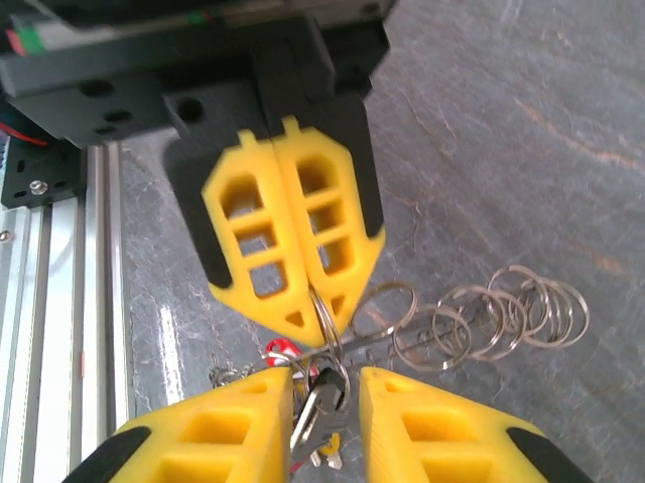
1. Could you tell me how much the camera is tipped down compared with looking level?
60 deg.
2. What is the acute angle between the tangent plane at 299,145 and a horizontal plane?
46 deg.
